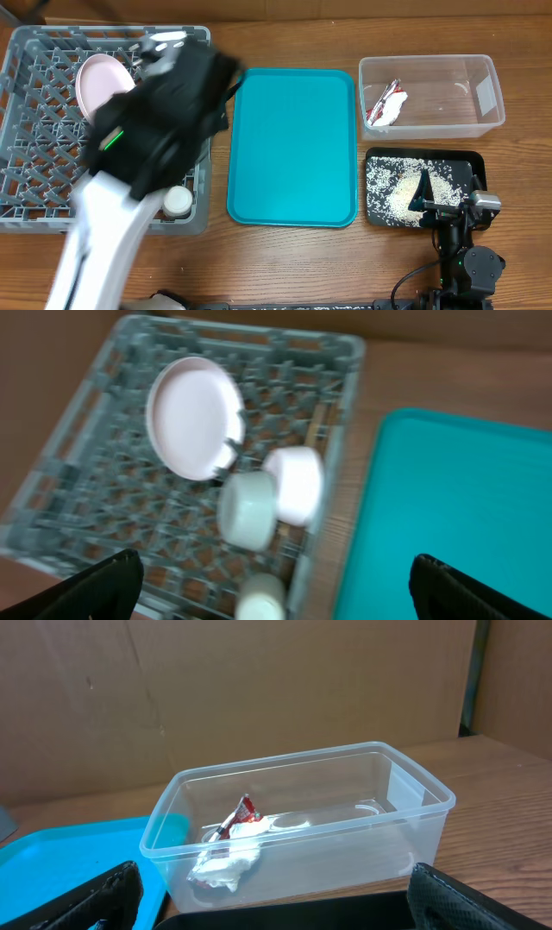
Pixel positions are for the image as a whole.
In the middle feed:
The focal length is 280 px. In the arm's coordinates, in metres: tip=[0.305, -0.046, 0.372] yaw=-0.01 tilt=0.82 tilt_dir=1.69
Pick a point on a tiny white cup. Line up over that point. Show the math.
Tiny white cup: at (261, 599)
Going straight down, the gripper lands at: (304, 567)
Gap right in the picture ≈ -0.052 m
Gap up in the picture ≈ -0.037 m
Picture right, in the arm's axes = (cos(yaw), sin(yaw)) = (cos(-0.01), sin(-0.01)) = (1.000, -0.010)
Picture up, in the arm's axes = (-sin(yaw), cos(yaw)) = (0.010, 1.000)
Move = gap right × picture right + gap up × picture up = -0.052 × (1.000, -0.010) + (-0.037) × (0.010, 1.000) = (-0.052, -0.036) m
New position = tip + move = (0.305, -0.046) + (-0.052, -0.036) = (0.253, -0.082) m
Length of the move = √((-0.052)² + (-0.036)²) = 0.063 m
Lined up before the move (within 0.02 m)? 0.063 ≥ 0.02, so no
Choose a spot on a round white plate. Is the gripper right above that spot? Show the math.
Round white plate: at (192, 418)
Going straight down, the gripper lands at: (304, 567)
Gap right in the picture ≈ -0.170 m
Gap up in the picture ≈ 0.216 m
Picture right, in the arm's axes = (cos(yaw), sin(yaw)) = (cos(-0.01), sin(-0.01)) = (1.000, -0.010)
Picture up, in the arm's axes = (-sin(yaw), cos(yaw)) = (0.010, 1.000)
Move = gap right × picture right + gap up × picture up = -0.170 × (1.000, -0.010) + 0.216 × (0.010, 1.000) = (-0.168, 0.218) m
New position = tip + move = (0.305, -0.046) + (-0.168, 0.218) = (0.137, 0.172) m
Length of the move = √((-0.168)² + 0.218²) = 0.275 m
Lined up (within 0.02 m)? 0.275 ≥ 0.02, so no
